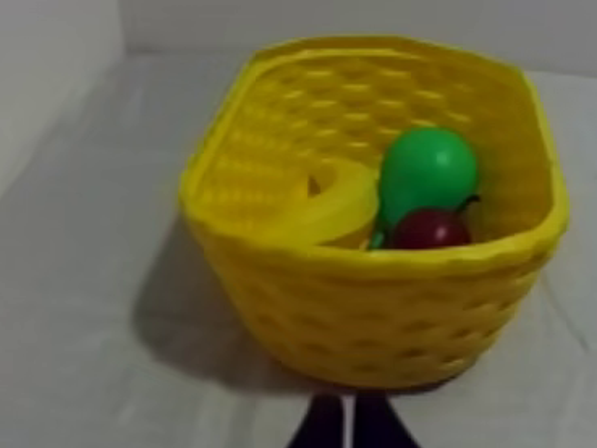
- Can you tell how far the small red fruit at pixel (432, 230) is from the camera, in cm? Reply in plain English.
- I'd estimate 35.9 cm.
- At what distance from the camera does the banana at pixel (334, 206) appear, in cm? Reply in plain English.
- Depth: 39.8 cm.
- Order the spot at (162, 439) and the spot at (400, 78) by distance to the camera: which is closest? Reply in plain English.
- The closer one is the spot at (162, 439).
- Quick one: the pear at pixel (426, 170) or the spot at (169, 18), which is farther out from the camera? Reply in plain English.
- The spot at (169, 18), by depth.
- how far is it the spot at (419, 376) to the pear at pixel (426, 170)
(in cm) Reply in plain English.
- Best guess: 14.2 cm.
